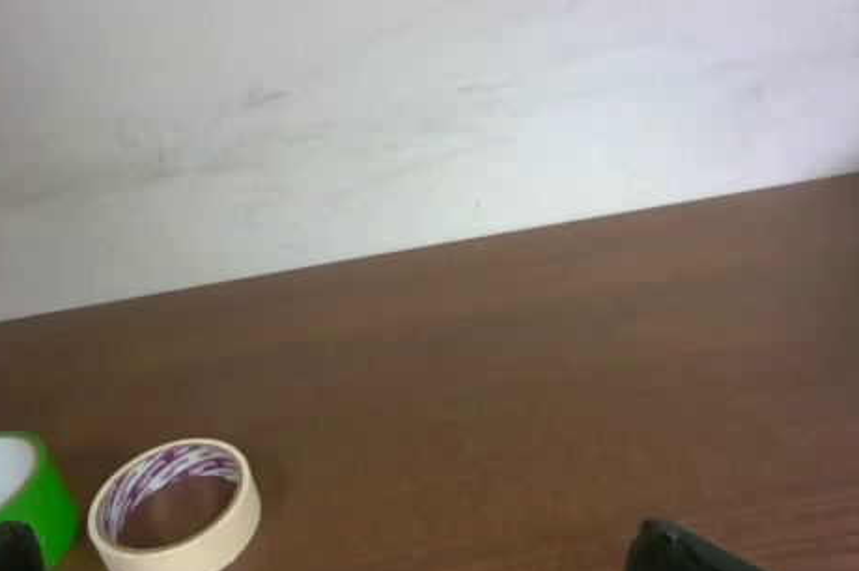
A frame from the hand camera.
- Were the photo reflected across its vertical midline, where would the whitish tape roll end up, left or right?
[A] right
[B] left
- A
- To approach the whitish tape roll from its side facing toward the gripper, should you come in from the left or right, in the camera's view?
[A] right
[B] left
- A
